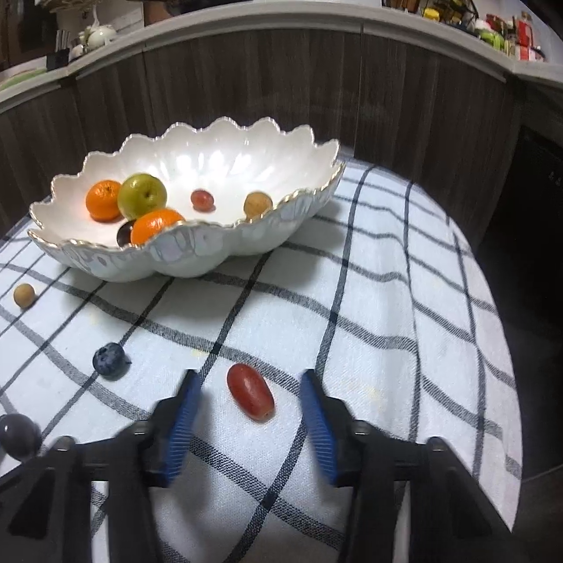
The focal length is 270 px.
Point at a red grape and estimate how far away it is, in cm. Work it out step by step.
Pixel: (250, 391)
Edges: (234, 401), (267, 383)
Size in the image = sqrt((267 - 234)^2 + (401 - 383)^2) = 38 px
Actual size ≈ 1.8 cm
Depth = focal length * actual size / size in the image = 270 * 1.8 / 38 = 12.8 cm
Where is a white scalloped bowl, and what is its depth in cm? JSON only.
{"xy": [202, 255], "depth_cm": 13.8}
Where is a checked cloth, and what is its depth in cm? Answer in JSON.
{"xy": [399, 329], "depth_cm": 13.5}
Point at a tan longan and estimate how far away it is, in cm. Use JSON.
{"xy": [24, 295], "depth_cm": 17.6}
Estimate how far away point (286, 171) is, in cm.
25.7
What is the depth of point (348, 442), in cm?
7.2
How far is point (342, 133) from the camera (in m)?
0.535
